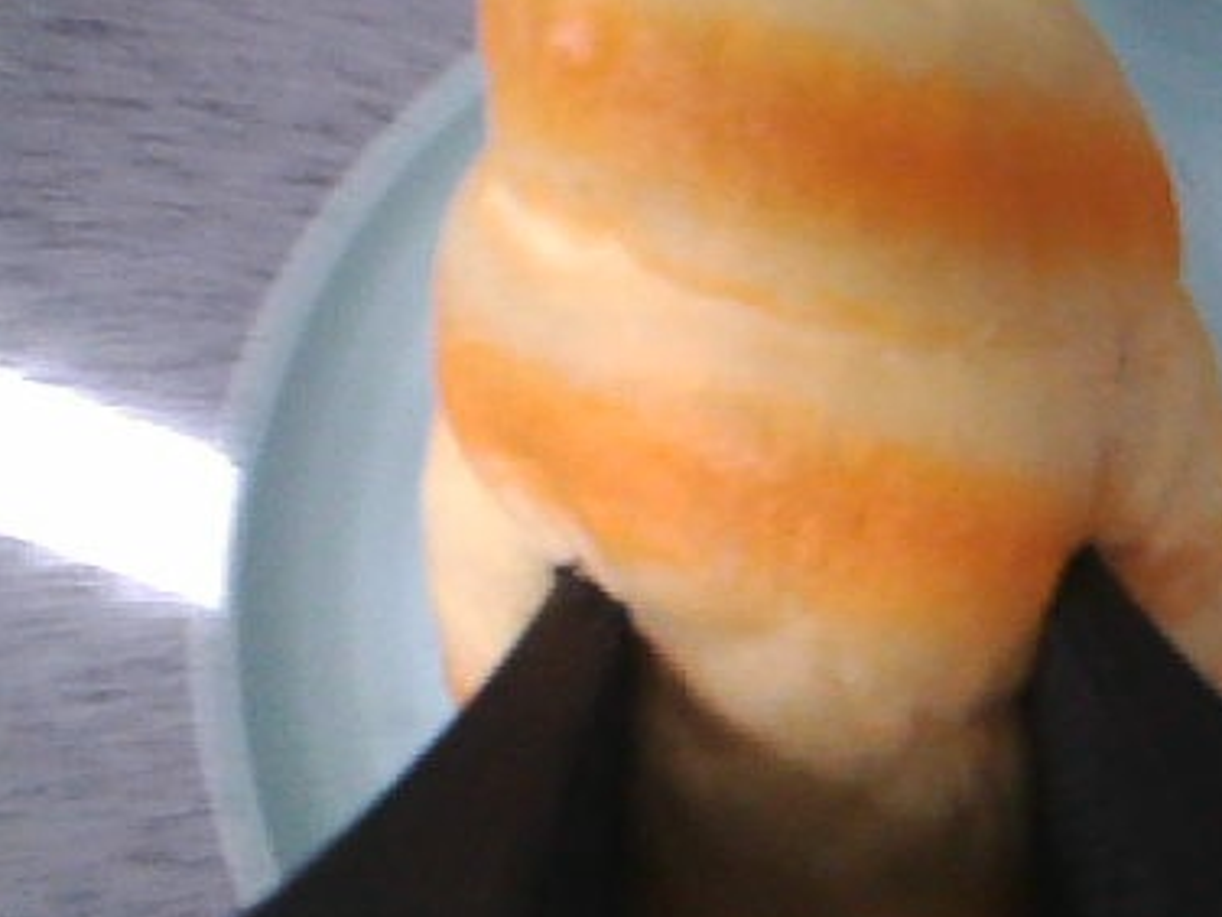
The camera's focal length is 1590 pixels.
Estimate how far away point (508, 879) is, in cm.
7.4
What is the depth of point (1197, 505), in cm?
11.5
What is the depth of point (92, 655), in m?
0.237
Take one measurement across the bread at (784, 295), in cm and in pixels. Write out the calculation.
Real size ≈ 5.3 cm
Edges: (441, 383), (1172, 197)
Apparent size = sqrt((1172 - 441)^2 + (383 - 197)^2) = 754 px
